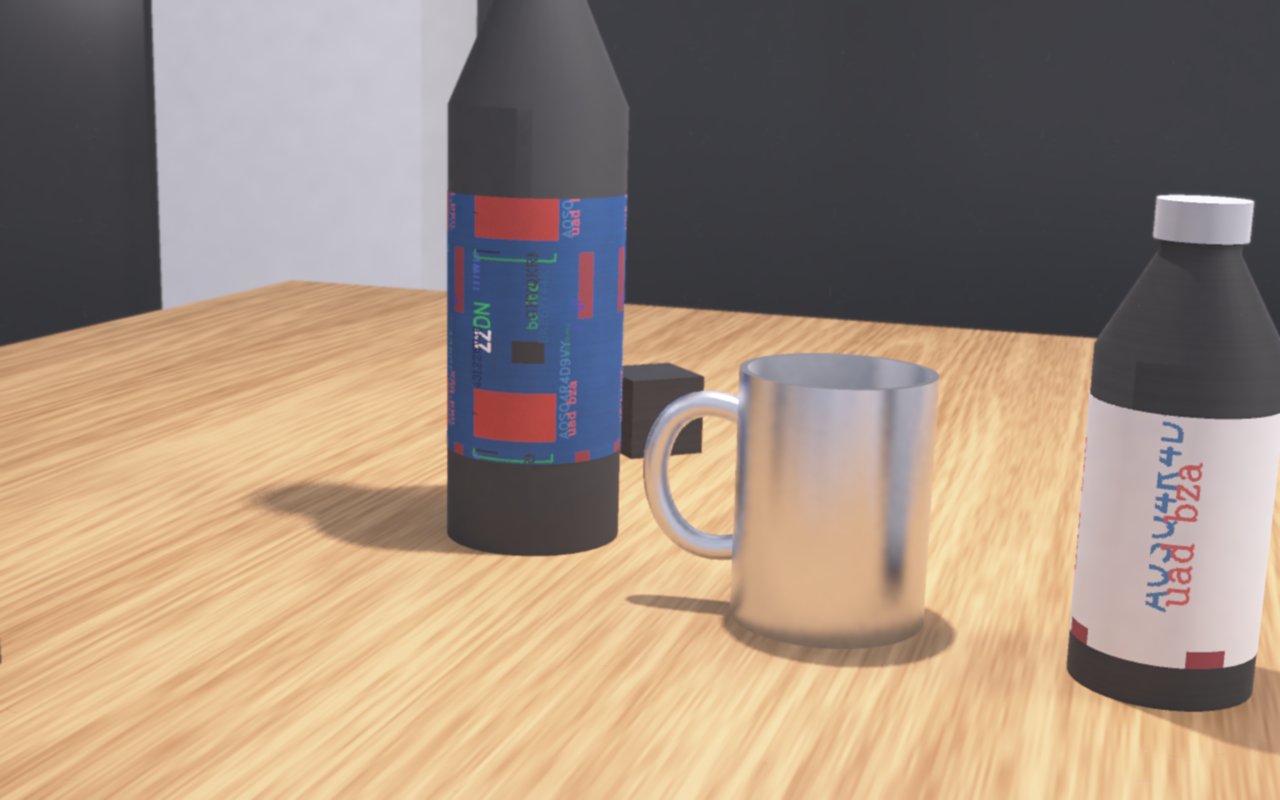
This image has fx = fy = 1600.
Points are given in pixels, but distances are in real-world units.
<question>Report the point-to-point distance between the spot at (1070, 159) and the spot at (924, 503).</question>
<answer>3753 mm.</answer>
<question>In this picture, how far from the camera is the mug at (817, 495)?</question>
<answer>564 mm.</answer>
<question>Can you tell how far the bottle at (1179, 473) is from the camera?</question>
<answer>510 mm.</answer>
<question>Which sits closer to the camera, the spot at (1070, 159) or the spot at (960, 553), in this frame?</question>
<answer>The spot at (960, 553).</answer>
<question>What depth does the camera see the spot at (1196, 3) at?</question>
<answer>4174 mm.</answer>
